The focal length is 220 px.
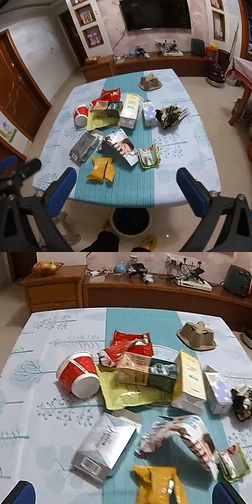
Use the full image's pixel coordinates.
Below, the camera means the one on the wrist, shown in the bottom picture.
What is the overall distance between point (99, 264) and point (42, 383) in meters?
1.840

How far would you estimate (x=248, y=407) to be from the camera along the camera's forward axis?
1.167 feet

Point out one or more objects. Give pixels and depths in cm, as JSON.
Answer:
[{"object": "small green wrapper", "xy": [234, 464], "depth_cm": 30.7}, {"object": "yellow pouch", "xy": [159, 493], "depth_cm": 25.4}, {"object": "torn white wrapper", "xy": [193, 429], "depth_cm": 28.9}, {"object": "flat yellow-green bag", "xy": [129, 393], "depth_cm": 38.3}, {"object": "red paper cup", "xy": [77, 375], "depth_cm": 37.0}, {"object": "silver box", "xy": [103, 447], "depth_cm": 30.2}]

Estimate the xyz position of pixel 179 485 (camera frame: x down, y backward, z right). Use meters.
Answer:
(0.149, -0.271, 0.078)

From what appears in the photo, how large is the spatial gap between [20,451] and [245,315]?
2191mm

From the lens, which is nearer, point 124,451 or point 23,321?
point 124,451

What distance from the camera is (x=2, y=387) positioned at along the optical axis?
409 millimetres

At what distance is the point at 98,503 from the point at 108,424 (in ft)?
0.405

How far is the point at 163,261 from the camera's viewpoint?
186.9cm

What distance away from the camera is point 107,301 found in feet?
5.764

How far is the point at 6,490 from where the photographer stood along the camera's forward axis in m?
0.259

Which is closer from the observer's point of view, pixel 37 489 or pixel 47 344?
pixel 37 489

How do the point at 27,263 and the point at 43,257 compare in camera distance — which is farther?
the point at 27,263

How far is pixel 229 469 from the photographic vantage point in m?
0.290

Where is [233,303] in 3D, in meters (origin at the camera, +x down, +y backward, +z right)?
(-0.750, -1.773, 0.990)

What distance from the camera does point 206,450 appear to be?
283 mm

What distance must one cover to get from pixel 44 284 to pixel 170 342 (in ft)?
4.446

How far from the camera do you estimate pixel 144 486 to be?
27.3 cm
